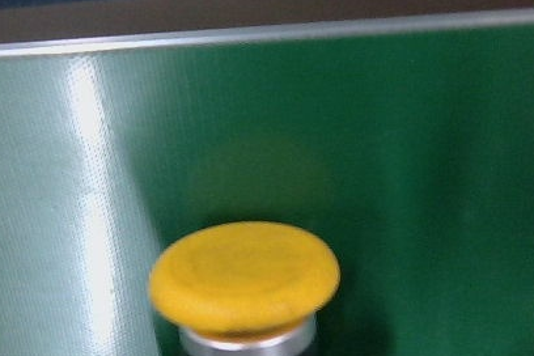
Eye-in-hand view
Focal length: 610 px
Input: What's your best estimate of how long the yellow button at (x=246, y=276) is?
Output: 4.0 cm
